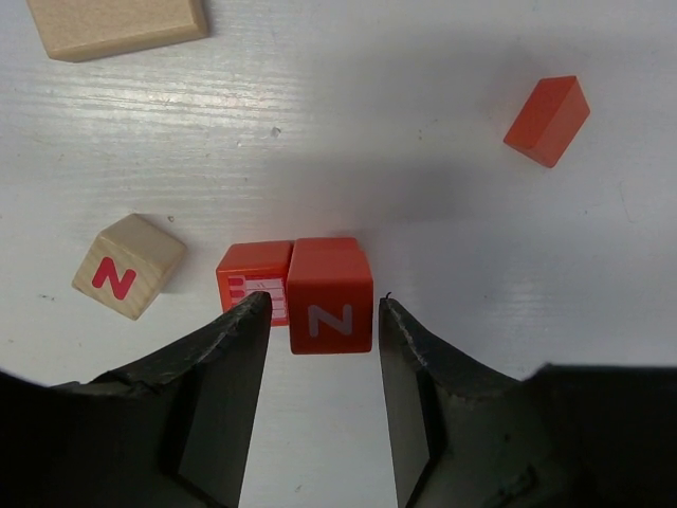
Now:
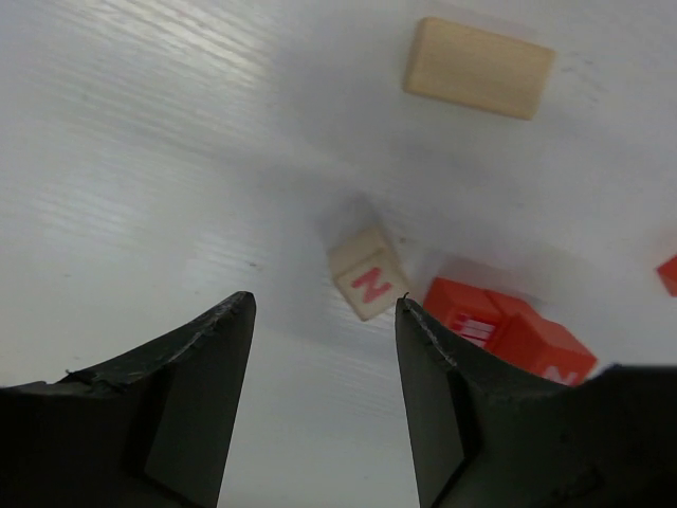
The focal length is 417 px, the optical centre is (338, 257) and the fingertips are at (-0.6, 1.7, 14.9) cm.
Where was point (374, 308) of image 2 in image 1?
[135, 302]
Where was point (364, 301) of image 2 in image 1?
[118, 298]
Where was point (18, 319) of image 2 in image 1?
out of view
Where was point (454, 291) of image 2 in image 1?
[238, 254]
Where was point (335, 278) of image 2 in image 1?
[73, 283]
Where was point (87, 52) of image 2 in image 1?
out of view
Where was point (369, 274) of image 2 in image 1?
[103, 267]
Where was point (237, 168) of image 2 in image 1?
out of view
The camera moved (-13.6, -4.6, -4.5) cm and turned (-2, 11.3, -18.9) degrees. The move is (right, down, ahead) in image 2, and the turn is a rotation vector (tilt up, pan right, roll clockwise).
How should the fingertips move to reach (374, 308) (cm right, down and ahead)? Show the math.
Same point in image 1: (135, 302)
Lens distortion: small
Corrected for the turn = (135, 302) rotated by (2, -11.3, 18.9) degrees = (20, 201)
Disparity in x = 20 - 374 = -354 px
Pixels from centre = 20 - 338 = -318 px
Depth = (focal length * move right - pixels from centre * move ahead) / disparity = (417 * (-13.6) - (-318) * (-4.5)) / (-354) = (-5671.2 - 1431) / (-354) = -7102.2 / (-354) = 20.1 cm
Right of the camera = (x - centre x) * depth / focal length = (374 - 338) * 20.1 / 417 = 1.7 cm
Down from the camera = (y - centre y) * depth / focal length = (308 - 257) * 20.1 / 417 = 2.5 cm
Offset = (right, down, depth) - fingertips = (1.7, 2.5, 20.1) - (-0.6, 1.7, 14.9) = (2.3, 0.8, 5.2) cm
Between the fingers? no
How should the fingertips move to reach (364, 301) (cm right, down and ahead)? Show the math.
Same point in image 1: (118, 298)
Lens distortion: small
Corrected for the turn = (118, 298) rotated by (2, -11.3, 18.9) degrees = (1, 190)
Disparity in x = 1 - 364 = -363 px
Pixels from centre = 1 - 338 = -337 px
Depth = (focal length * move right - pixels from centre * move ahead) / disparity = (417 * (-13.6) - (-337) * (-4.5)) / (-363) = (-5671.2 - 1516.5) / (-363) = -7187.7 / (-363) = 19.8 cm
Right of the camera = (x - centre x) * depth / focal length = (364 - 338) * 19.8 / 417 = 1.2 cm
Down from the camera = (y - centre y) * depth / focal length = (301 - 257) * 19.8 / 417 = 2.1 cm
Offset = (right, down, depth) - fingertips = (1.2, 2.1, 19.8) - (-0.6, 1.7, 14.9) = (1.8, 0.4, 4.9) cm
Between the fingers? no
